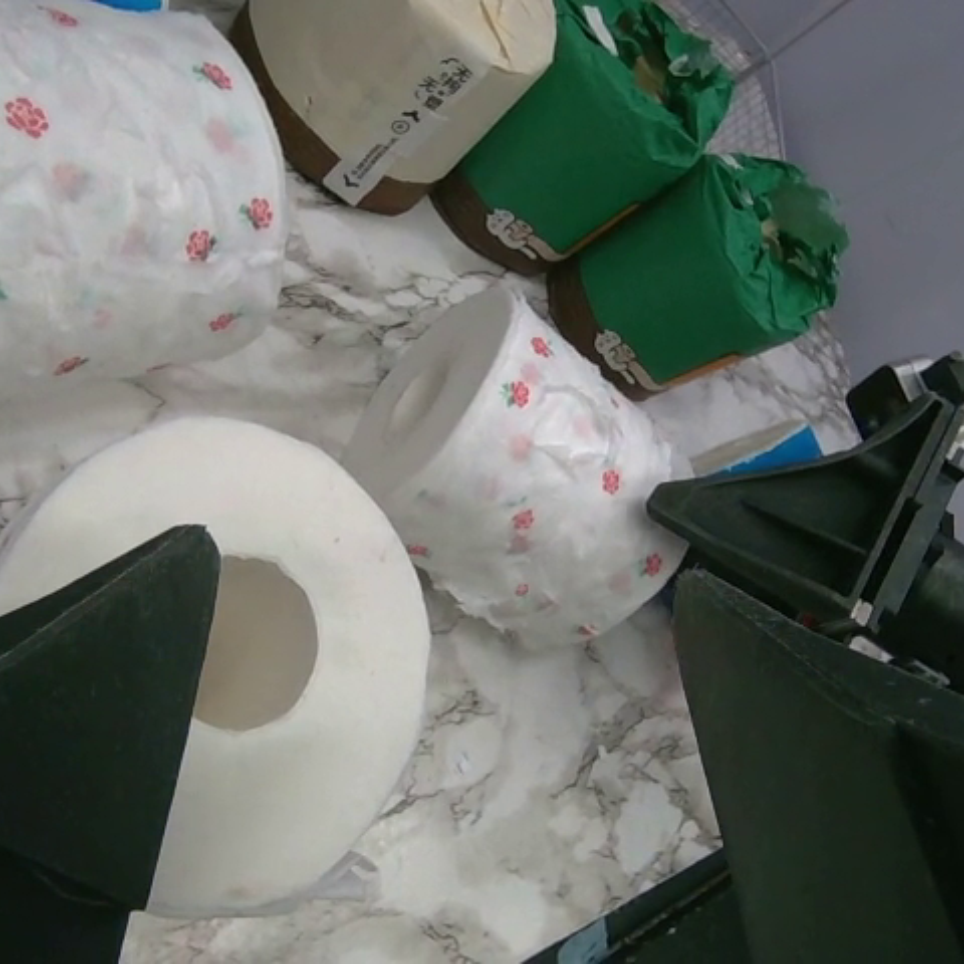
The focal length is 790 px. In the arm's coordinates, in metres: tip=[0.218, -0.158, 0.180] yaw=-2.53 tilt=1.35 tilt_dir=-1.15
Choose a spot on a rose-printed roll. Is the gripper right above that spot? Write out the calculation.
Rose-printed roll: pixel (53, 175)
Going straight down, the gripper lands at: (295, 639)
Error right in the image: about -0.073 m
Error up in the image: about 0.106 m
Image right, in the arm's axes = (cos(yaw), sin(yaw)) = (cos(-2.53), sin(-2.53)) = (-0.819, -0.574)
Image up, in the arm's axes = (-sin(yaw), cos(yaw)) = (0.574, -0.819)
Move = error right * image right + error up * image up = -0.073 * (-0.819, -0.574) + 0.106 * (0.574, -0.819) = (0.121, -0.045) m
New position = tip + move = (0.218, -0.158) + (0.121, -0.045) = (0.339, -0.203) m
Distance to move = sqrt(0.121^2 + (-0.045)^2) = 0.129 m
Lined up (within 0.02 m)? 0.129 >= 0.02, so no
